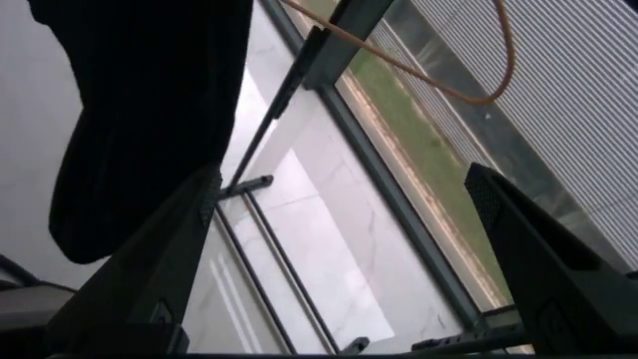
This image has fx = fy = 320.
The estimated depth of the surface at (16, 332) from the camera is 49.9 centimeters.
